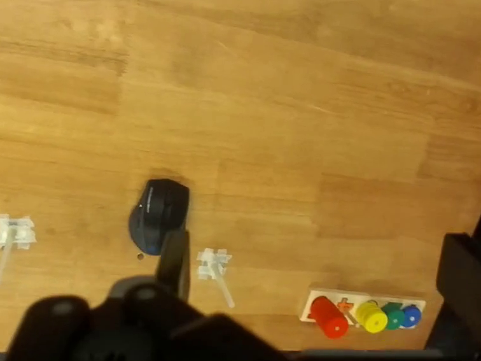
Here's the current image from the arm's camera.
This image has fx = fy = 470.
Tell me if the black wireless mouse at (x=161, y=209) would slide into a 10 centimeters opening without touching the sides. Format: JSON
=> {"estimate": true}
